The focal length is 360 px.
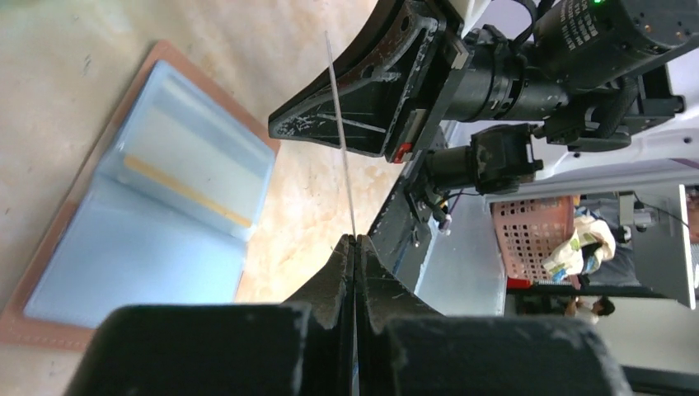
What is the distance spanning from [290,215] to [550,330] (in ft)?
0.848

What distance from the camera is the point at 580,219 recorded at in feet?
2.711

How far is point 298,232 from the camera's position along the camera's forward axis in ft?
0.941

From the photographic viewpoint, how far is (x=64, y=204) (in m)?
0.155

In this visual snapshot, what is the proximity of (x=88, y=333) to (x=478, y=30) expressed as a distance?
0.269m

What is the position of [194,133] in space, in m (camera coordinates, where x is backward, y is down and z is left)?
(-0.201, -0.037, 0.091)

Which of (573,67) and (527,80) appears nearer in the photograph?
(573,67)

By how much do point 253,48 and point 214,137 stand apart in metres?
0.090

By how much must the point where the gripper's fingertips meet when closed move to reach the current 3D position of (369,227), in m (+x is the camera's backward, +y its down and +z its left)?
(-0.239, 0.012, -0.015)

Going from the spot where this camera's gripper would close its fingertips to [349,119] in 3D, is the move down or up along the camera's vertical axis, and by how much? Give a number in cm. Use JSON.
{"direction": "up", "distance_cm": 7.1}

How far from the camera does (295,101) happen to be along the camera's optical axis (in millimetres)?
231

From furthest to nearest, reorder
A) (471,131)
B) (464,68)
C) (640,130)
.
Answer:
(471,131), (640,130), (464,68)

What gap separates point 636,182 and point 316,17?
2.692 ft

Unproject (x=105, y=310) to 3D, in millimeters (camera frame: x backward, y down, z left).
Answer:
(-155, 50, 110)

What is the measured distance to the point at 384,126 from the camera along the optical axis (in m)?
0.237

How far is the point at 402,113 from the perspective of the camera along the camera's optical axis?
224mm

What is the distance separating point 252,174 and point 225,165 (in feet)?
0.071

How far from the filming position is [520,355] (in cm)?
3.0

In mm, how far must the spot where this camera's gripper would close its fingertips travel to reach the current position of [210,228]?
103

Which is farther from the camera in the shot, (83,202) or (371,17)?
(371,17)

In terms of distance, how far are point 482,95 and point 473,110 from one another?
0.012 metres

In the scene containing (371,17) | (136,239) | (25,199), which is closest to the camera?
(25,199)

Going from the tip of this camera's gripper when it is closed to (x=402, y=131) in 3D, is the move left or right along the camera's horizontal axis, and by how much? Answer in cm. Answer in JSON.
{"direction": "right", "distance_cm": 3.0}

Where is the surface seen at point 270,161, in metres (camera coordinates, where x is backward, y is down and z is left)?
(-0.251, -0.026, 0.060)

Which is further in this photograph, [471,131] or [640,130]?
[471,131]

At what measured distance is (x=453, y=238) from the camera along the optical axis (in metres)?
0.620

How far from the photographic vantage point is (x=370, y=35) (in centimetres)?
21.5
